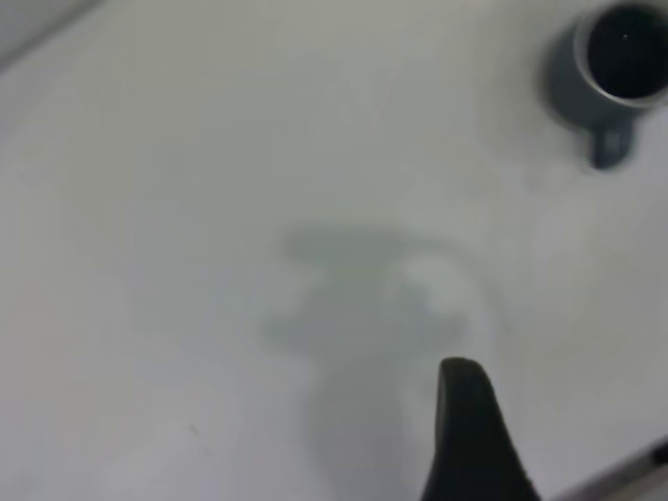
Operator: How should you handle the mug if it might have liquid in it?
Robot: Keep it upright and move slowly.
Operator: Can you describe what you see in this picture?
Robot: A blurry view looks down on a pale, smooth surface with a dark mug near one corner, a soft shadow in the middle and a dark gripper finger at the bottom edge.
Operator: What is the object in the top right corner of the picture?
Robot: It is a dark grey mug with a handle.
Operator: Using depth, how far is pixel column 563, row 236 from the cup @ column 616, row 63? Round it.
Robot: It's about 6 in.
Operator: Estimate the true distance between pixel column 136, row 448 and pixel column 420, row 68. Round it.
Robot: That's roughly 16 in.
